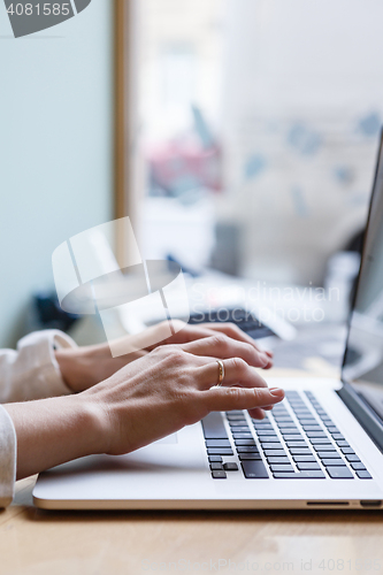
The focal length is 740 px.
**Question:** Let me know the depth of the laptop keyboard at (281, 444).
a: 0.536 meters b: 0.845 meters c: 2.104 meters d: 1.334 meters
**Answer:** a: 0.536 meters

**Question:** Give me the range from the camera to the laptop key at (300, 475).
a: 0.493 meters b: 0.735 meters
**Answer:** a: 0.493 meters

**Question:** Tell me which of the point at (249, 421) and the point at (46, 478) is more distant from the lens.
a: the point at (46, 478) b: the point at (249, 421)
**Answer:** b: the point at (249, 421)

**Question:** Find the distance between the point at (150, 378) and the camera.
a: 0.270 meters b: 0.537 meters c: 0.136 meters d: 0.068 meters
**Answer:** b: 0.537 meters

